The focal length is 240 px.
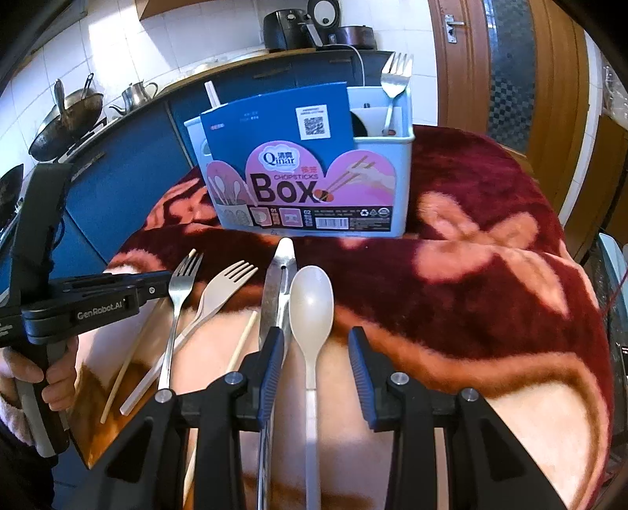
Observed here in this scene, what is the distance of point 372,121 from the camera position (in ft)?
0.57

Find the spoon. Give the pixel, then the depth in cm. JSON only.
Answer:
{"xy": [312, 302], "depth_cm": 14.8}

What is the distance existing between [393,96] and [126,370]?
319 mm

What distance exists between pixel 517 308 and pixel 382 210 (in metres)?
0.13

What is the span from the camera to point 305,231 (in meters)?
0.20

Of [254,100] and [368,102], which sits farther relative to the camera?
[368,102]

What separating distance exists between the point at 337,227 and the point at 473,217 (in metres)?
0.14

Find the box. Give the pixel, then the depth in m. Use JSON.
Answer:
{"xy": [310, 173], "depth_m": 0.161}

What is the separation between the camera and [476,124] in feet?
2.92

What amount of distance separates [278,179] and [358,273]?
0.299 feet

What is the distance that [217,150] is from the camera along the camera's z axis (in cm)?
16.8

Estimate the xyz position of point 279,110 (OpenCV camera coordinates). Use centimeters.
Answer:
(-2.3, -10.7, 13.2)

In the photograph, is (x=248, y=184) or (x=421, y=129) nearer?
(x=248, y=184)

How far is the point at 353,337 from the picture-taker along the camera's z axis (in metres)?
0.11

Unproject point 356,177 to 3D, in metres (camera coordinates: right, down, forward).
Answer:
(0.029, -0.067, 0.158)

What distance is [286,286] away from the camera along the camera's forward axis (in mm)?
165

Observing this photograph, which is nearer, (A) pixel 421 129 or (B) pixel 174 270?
(B) pixel 174 270

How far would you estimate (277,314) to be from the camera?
153 mm

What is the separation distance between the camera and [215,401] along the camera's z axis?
64mm
